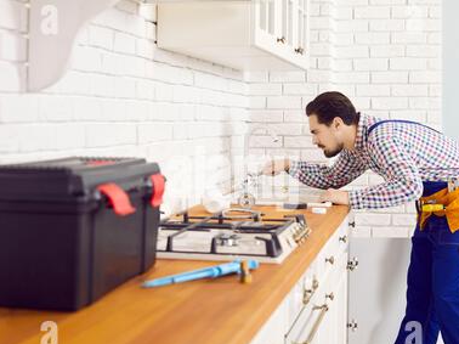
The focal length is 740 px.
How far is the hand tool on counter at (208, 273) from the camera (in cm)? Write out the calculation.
Edges: (145, 282), (259, 264)
True size: about 26.2 cm
Size in pixels = sqrt((259 - 145)^2 + (282 - 264)^2) = 115 px
Depth = focal length * true size / size in pixels = 740 * 26.2 / 115 = 168.6 cm
